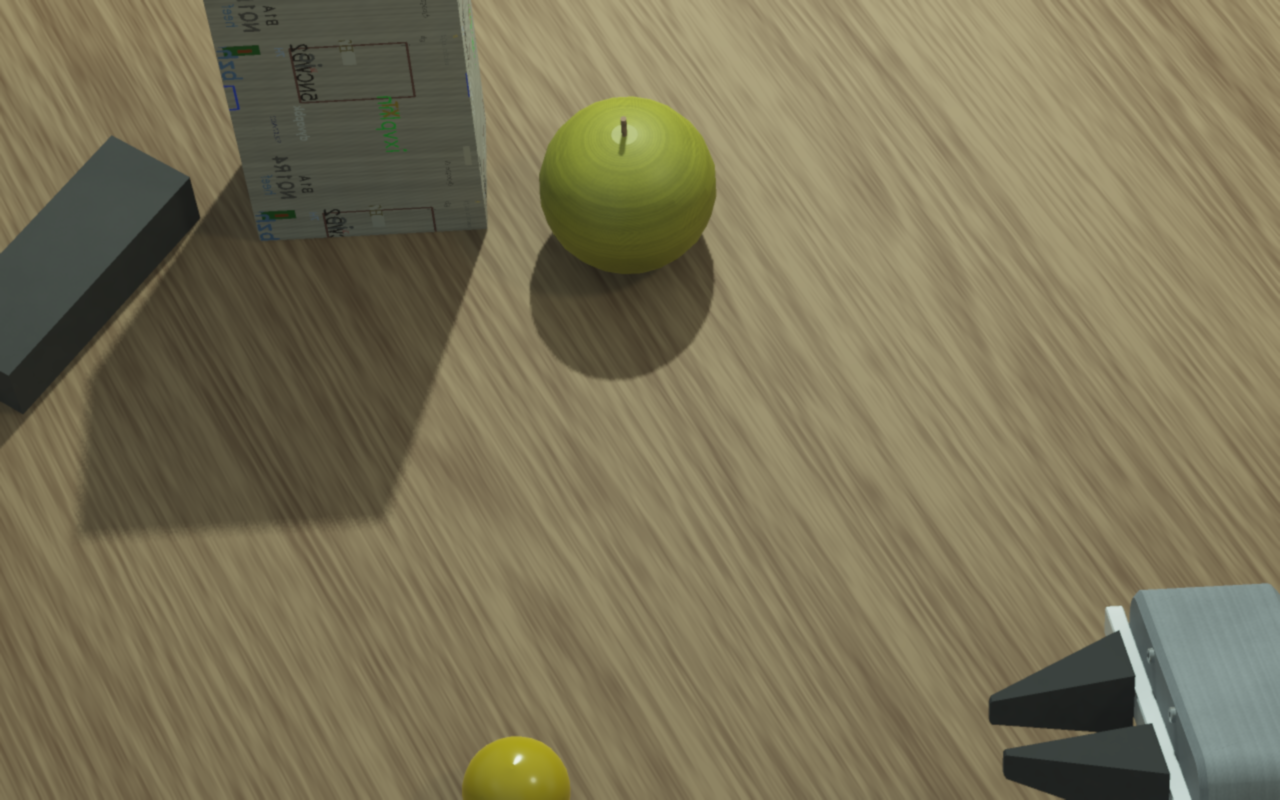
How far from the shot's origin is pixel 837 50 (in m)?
1.329

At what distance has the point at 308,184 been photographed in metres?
1.251

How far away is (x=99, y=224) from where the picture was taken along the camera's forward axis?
4.119 ft

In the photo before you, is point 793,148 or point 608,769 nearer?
point 608,769

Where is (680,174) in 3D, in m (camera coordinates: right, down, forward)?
(0.016, -0.091, 1.222)

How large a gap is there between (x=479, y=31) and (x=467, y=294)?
0.466 feet

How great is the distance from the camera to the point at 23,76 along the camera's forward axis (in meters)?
1.338

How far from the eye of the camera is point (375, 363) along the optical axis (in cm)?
124.7

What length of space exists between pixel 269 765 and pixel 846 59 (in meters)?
0.408

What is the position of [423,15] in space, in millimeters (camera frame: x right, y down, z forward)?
(-83, -147, 1166)

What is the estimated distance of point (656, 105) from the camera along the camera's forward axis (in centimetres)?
123.8

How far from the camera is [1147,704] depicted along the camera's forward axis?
0.963 metres

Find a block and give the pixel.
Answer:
[85,262]

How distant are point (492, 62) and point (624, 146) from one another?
0.445 ft

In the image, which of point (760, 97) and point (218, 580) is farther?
point (760, 97)

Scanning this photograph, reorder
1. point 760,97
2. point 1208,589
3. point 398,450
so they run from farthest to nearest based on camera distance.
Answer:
point 760,97 > point 398,450 > point 1208,589

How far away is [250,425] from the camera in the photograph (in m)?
1.232

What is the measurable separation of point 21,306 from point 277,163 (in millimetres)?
119
